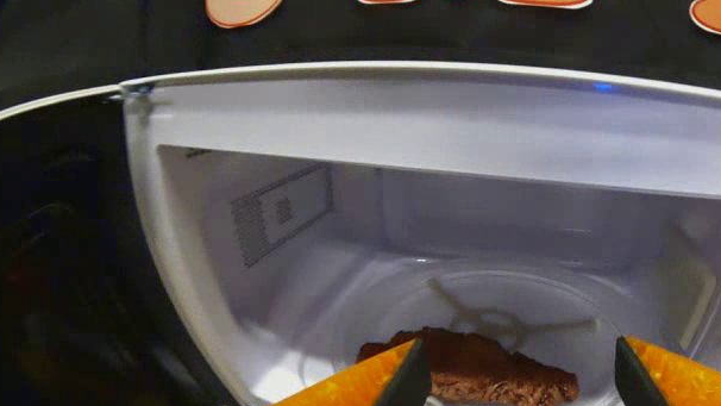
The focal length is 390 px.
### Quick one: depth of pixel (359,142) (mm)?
120 mm, roughly.

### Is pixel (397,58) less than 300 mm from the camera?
no

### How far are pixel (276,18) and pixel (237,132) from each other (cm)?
Best guess: 59.8 cm.

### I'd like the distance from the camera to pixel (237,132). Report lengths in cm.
Around 14.4 cm.

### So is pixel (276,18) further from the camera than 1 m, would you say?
no

